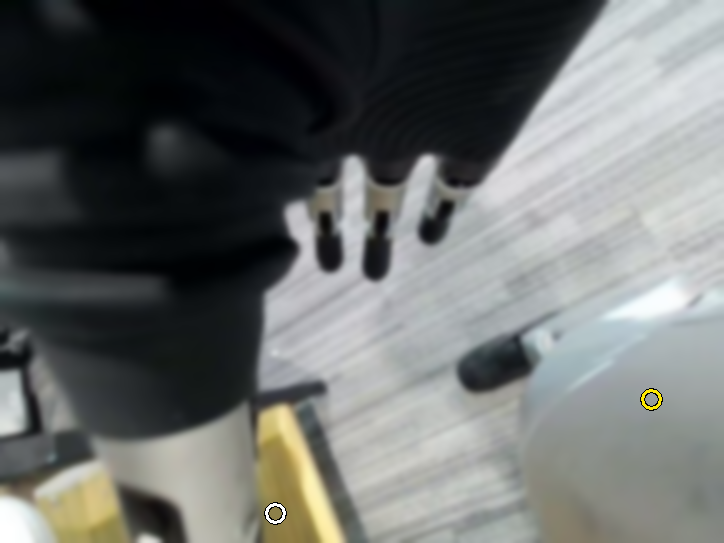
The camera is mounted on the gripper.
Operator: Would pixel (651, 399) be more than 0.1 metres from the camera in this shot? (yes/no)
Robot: No
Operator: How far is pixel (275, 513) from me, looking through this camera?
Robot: 0.455 metres
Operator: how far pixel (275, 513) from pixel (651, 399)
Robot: 0.510 metres
